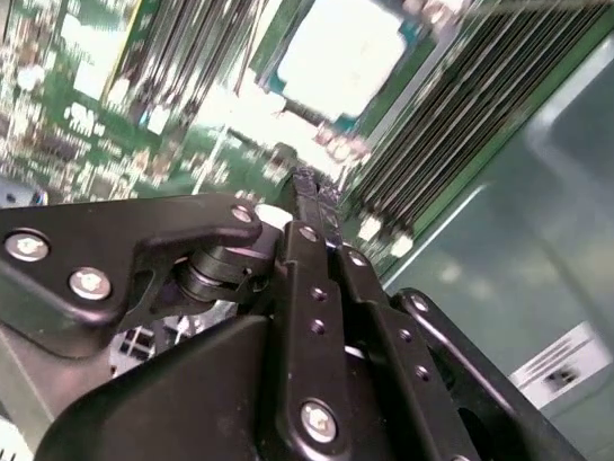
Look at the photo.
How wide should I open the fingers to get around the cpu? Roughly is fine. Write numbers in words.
forty-two millimetres
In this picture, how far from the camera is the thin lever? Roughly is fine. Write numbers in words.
one hundred seventy-seven millimetres
